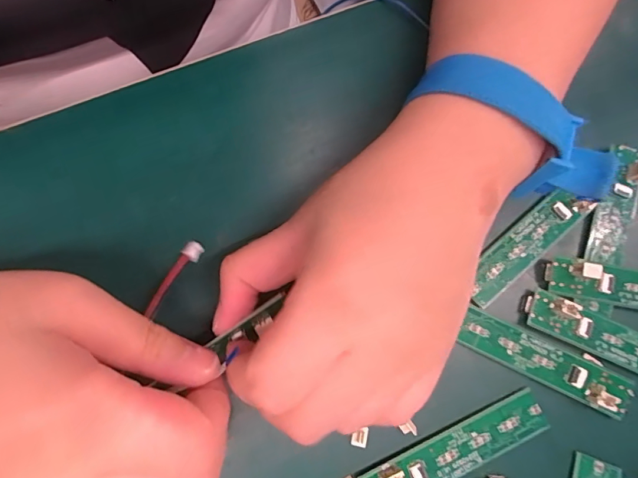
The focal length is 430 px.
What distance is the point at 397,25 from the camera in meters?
0.221

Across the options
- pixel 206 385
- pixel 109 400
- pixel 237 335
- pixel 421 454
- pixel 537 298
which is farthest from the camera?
pixel 537 298

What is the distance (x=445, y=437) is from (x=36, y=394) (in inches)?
6.13

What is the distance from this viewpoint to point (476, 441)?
7.51 inches

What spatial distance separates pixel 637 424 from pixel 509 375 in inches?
2.17

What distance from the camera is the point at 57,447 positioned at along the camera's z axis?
0.332 ft

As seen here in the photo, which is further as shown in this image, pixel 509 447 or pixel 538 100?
pixel 509 447

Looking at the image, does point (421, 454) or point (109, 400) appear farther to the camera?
point (421, 454)

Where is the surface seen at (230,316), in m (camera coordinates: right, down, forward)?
(-0.035, 0.029, 0.159)

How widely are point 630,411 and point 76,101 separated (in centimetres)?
31.1

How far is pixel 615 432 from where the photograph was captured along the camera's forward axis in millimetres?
204

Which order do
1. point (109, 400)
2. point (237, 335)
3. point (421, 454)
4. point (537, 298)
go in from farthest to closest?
point (537, 298) > point (421, 454) > point (237, 335) > point (109, 400)

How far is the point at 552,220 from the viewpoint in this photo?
0.214 m

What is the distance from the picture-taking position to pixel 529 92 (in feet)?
0.537

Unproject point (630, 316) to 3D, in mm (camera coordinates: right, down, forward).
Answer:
(134, 33, 213)

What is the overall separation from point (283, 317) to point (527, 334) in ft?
0.401

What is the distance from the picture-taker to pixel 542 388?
201 mm

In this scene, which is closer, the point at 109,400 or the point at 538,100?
the point at 109,400

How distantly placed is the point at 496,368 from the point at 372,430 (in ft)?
0.200

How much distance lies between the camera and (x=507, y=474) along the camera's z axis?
0.190 meters

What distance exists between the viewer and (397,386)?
5.80 inches

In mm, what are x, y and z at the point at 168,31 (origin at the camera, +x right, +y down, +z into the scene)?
(-84, -114, 217)

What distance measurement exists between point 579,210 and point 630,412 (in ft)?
0.286
